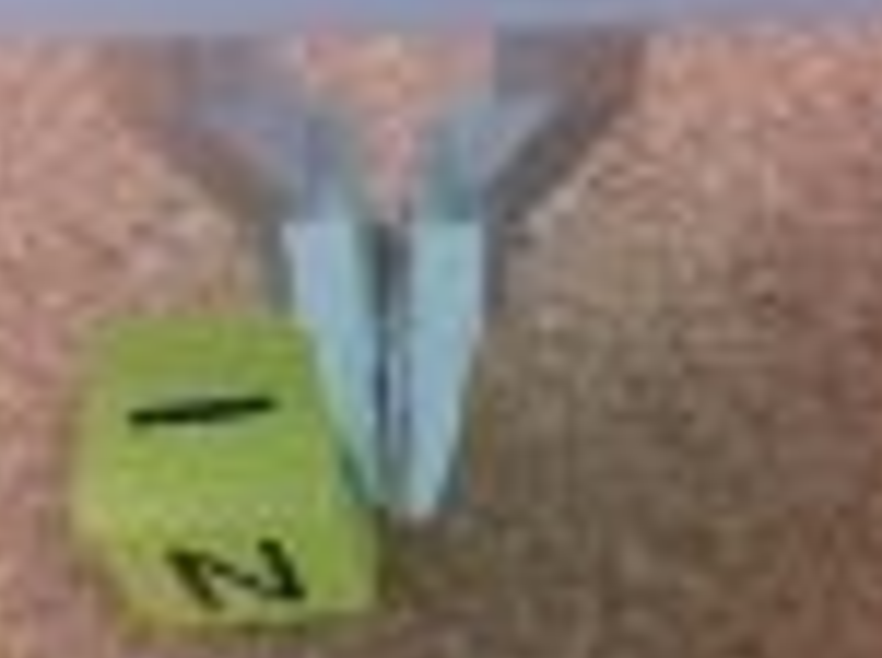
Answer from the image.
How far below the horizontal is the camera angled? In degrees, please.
Roughly 56 deg
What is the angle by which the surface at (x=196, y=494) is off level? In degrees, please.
Roughly 7 deg
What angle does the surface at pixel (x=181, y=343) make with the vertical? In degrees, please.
Roughly 12 deg
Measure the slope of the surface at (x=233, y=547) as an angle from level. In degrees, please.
Roughly 89 deg
